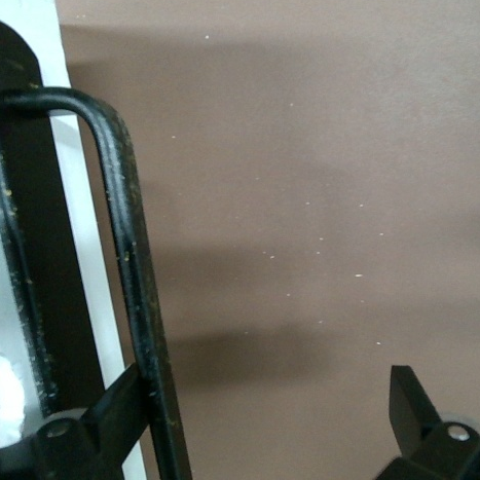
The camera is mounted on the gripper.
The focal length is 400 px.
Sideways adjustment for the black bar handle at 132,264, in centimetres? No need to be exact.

4 centimetres to the left

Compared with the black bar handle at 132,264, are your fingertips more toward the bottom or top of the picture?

bottom

